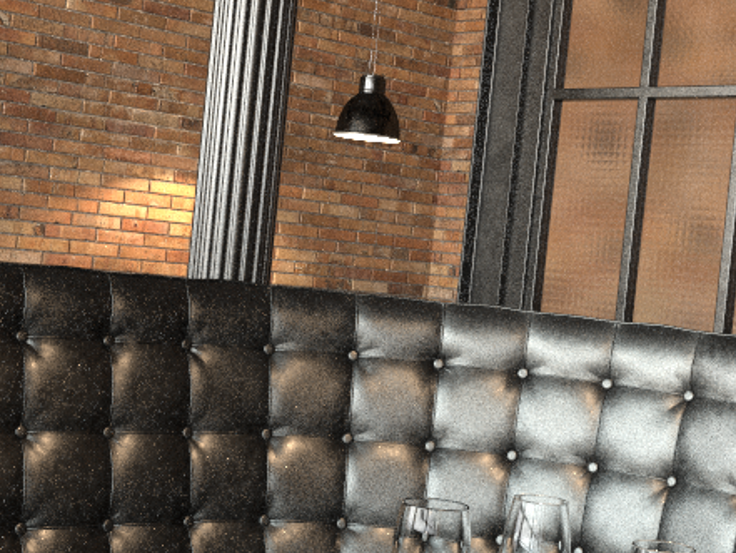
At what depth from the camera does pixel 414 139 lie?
914 cm

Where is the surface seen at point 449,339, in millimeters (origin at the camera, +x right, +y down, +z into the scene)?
(173, 134, 3119)

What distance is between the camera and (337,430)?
10.1ft

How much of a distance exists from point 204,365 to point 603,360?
81cm

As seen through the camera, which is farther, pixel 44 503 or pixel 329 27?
pixel 329 27

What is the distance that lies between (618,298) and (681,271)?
0.65ft

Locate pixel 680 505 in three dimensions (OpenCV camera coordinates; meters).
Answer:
(0.61, 0.45, 2.86)

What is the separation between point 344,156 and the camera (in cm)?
883

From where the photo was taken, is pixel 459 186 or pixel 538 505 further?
pixel 459 186

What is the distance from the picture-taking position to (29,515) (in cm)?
272

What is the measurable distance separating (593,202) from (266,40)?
3.06 ft

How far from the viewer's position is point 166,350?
9.64 ft

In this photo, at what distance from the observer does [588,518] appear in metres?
2.96

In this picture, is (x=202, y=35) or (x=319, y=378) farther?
(x=202, y=35)

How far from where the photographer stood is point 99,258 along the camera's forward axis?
7.85 metres

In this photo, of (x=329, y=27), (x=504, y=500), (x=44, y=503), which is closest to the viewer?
(x=44, y=503)

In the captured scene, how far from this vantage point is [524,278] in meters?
3.94

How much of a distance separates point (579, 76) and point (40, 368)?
1742 mm

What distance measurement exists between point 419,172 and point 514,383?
616 cm

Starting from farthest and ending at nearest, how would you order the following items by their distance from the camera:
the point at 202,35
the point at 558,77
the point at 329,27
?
the point at 329,27 > the point at 202,35 > the point at 558,77

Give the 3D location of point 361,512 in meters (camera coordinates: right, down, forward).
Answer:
(-0.01, 0.48, 3.05)

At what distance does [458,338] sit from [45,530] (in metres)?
0.92

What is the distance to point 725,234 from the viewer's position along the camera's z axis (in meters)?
3.44
